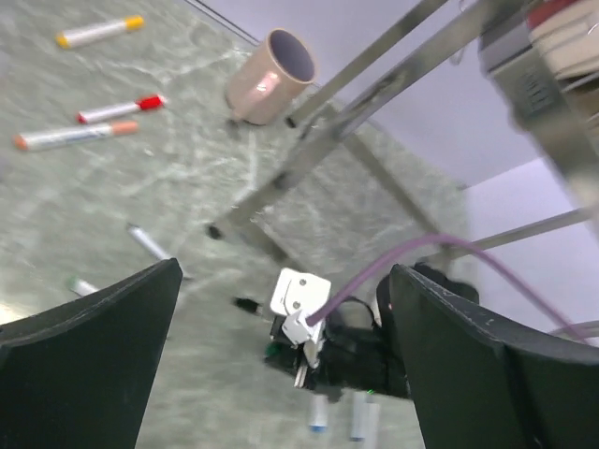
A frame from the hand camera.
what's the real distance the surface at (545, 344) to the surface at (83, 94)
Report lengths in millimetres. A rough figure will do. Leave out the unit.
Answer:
485
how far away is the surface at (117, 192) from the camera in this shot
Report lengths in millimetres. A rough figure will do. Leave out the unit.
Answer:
403
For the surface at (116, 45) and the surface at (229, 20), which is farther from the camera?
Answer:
surface at (229, 20)
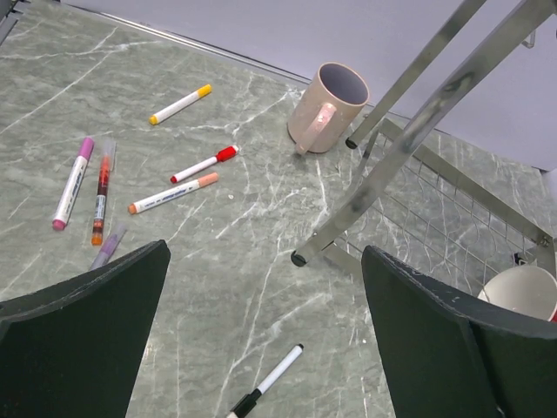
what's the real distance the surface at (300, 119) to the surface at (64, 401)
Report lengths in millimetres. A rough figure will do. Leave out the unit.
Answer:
491
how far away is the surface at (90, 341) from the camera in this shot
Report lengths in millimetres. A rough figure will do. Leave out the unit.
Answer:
90
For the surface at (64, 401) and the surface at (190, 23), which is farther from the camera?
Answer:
surface at (190, 23)
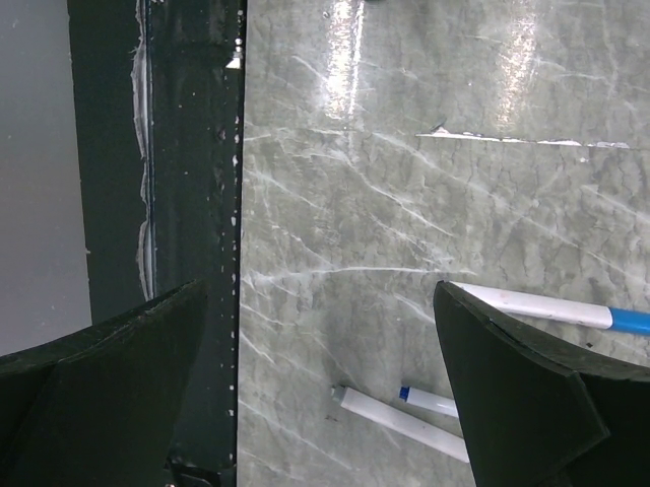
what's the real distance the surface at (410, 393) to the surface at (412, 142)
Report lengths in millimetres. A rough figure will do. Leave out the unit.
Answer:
154
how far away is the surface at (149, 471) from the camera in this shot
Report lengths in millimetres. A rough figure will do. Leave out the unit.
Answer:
105
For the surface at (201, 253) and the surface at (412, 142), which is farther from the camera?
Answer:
surface at (201, 253)
